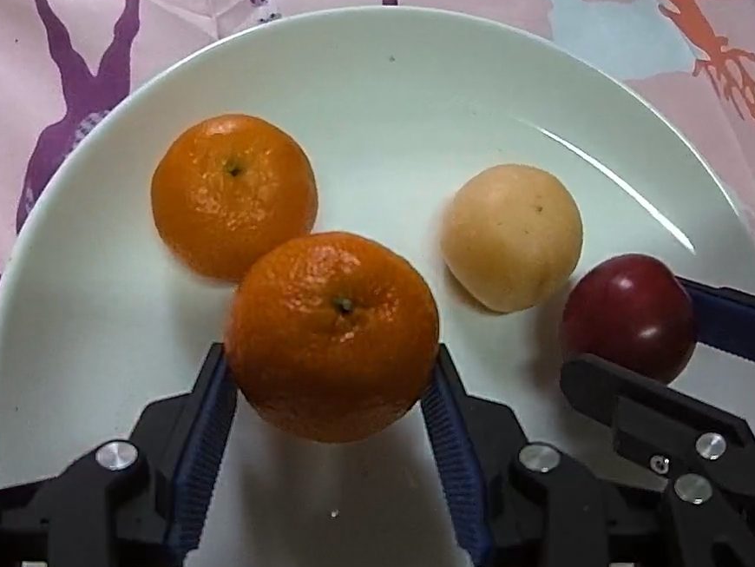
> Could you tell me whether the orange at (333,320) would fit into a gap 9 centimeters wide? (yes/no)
yes
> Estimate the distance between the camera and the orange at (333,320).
The orange at (333,320) lies at roughly 9.7 centimeters from the camera.
